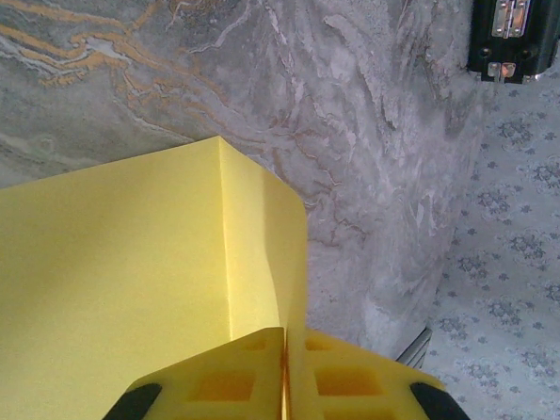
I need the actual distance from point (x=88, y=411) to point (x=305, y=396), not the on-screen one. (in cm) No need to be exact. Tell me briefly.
Around 9 cm, point to point.
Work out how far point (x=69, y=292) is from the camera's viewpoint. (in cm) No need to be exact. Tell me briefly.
About 10 cm from the camera.
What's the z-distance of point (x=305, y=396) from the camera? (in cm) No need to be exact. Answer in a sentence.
The depth is 6 cm.
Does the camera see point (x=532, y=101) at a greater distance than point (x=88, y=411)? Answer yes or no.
yes
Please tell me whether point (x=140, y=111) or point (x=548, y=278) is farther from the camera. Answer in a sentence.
Point (x=548, y=278) is further.
